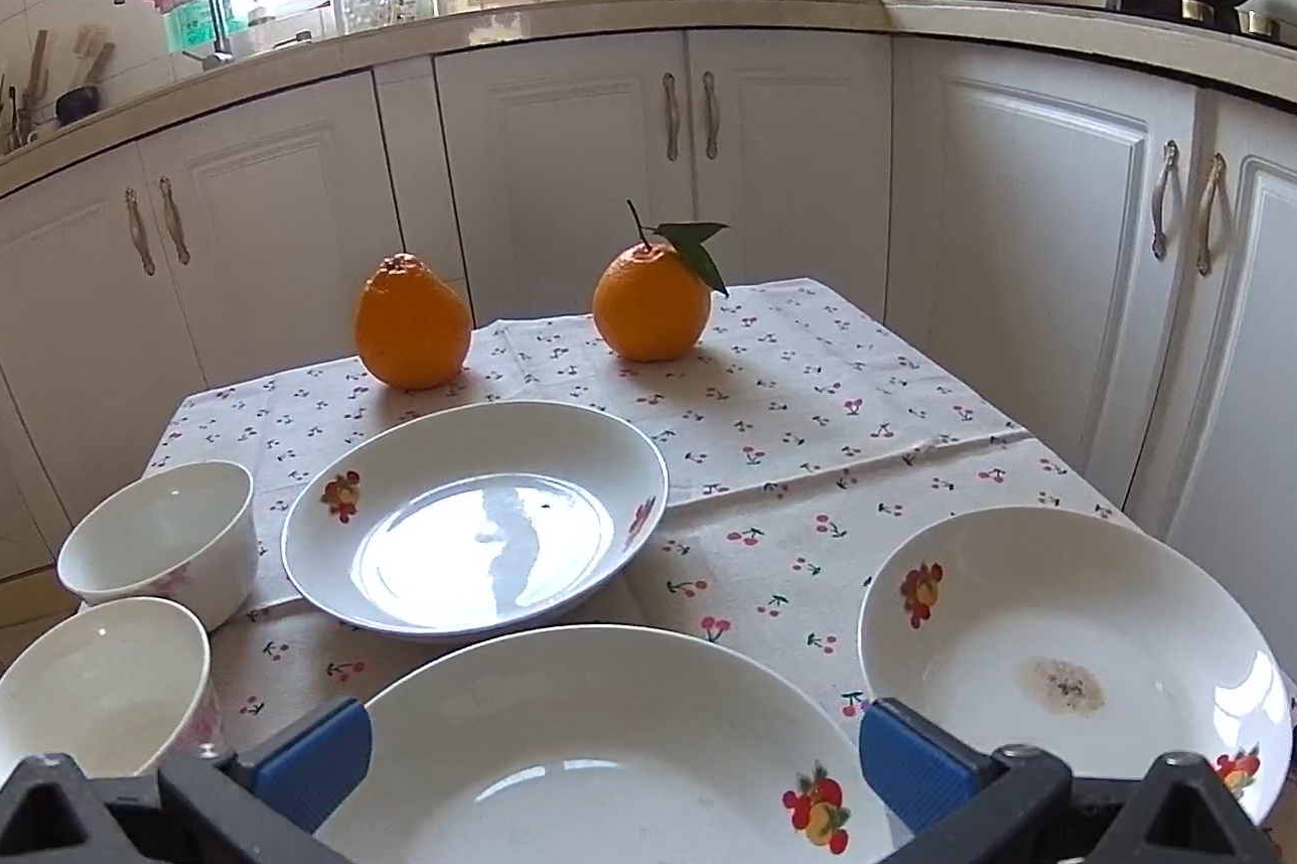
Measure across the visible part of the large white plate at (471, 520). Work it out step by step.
Real size: about 17.9 cm
Edge pixels: (284, 562), (667, 478)
Size in pixels = sqrt((667 - 284)^2 + (562 - 478)^2) = 392 px
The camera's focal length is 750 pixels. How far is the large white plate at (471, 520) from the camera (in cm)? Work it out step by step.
Distance = focal length * real size / size in pixels = 750 * 17.9 / 392 = 34.2 cm
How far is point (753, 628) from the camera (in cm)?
30.6
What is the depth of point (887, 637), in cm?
26.5
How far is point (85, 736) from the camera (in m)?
0.244
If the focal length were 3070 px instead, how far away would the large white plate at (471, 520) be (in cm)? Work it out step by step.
Distance = focal length * real size / size in pixels = 3070 * 17.9 / 392 = 140.2 cm
